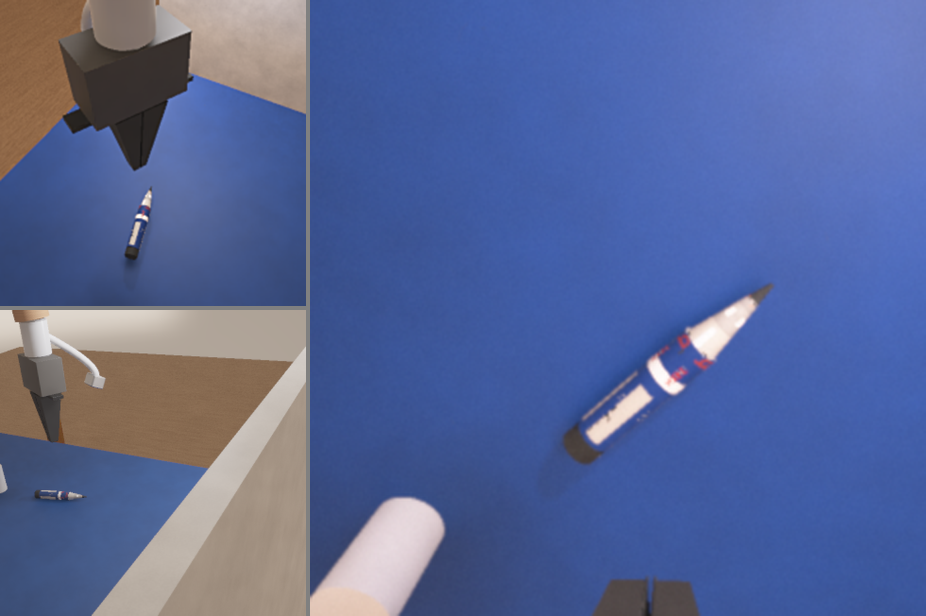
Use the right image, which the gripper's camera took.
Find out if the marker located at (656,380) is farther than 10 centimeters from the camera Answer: yes
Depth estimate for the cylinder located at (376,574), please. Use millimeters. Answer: about 247 millimeters
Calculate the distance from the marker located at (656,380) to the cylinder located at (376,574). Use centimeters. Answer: about 15.1 centimeters
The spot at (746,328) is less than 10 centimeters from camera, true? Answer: no
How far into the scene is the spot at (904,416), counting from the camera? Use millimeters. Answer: about 245 millimeters
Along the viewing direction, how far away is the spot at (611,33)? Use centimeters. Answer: about 21.0 centimeters
